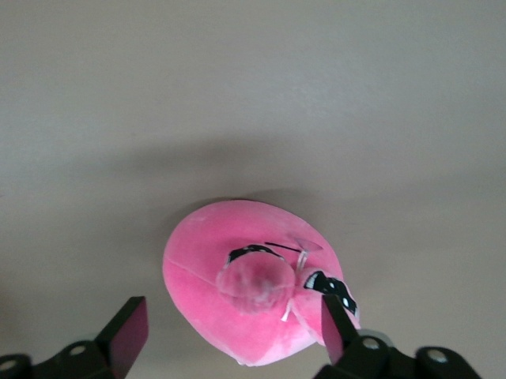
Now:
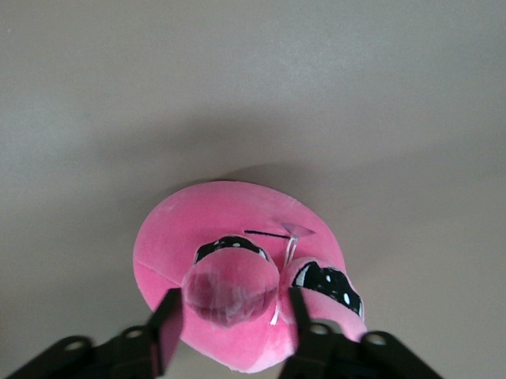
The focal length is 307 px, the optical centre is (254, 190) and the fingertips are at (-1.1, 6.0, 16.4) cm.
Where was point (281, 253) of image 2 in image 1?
[294, 263]
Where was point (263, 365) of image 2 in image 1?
[271, 358]
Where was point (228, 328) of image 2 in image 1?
[255, 313]
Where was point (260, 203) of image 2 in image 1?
[277, 221]
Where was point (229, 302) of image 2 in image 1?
[258, 292]
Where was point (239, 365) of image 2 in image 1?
[250, 357]
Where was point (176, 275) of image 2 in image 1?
[206, 274]
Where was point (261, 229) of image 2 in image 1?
[278, 242]
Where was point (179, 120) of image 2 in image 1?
[211, 144]
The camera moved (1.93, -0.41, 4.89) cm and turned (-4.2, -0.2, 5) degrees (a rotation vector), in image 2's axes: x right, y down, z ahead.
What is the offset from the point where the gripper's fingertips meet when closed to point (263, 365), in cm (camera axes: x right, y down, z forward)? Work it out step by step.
Match in image 1: (271, 358)
Lens distortion: small
Without the rotation = (271, 358) rotated by (4.2, 0.2, -5) degrees = (285, 328)
Parallax in y = 328 - 365 = -37 px
Pixels from centre = 328 - 190 = 138 px
Depth = (focal length * move down - pixels from centre * move ahead) / parallax = (307 * (-0.41) - 138 * 4.89) / (-37) = (-125.87 - 674.82) / (-37) = -800.69 / (-37) = 21.6 cm
Right of the camera ≈ 0.6 cm
Down from the camera ≈ 12.5 cm
Offset = (right, down, depth) - fingertips = (0.6, 12.5, 21.6) - (-1.1, 6.0, 16.4) = (1.7, 6.5, 5.2) cm
Between the fingers? no
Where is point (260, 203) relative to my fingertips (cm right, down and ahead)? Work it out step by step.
Match in image 1: (277, 221)
Lens distortion: small
Without the rotation = (277, 221) rotated by (4.2, 0.2, -5) degrees = (280, 196)
Parallax in x = 280 - 260 = 20 px
Pixels from centre = 280 - 254 = 26 px
Depth = (focal length * move right - pixels from centre * move ahead) / parallax = (307 * 1.93 - 26 * 4.89) / 20 = (592.51 - 127.14) / 20 = 465.37 / 20 = 23.3 cm
Right of the camera = (x - centre x) * depth / focal length = (260 - 254) * 23.3 / 307 = 0.5 cm
Down from the camera = (y - centre y) * depth / focal length = (203 - 190) * 23.3 / 307 = 1.0 cm
Offset = (right, down, depth) - fingertips = (0.5, 1.0, 23.3) - (-1.1, 6.0, 16.4) = (1.6, -5.0, 6.9) cm
Between the fingers? no
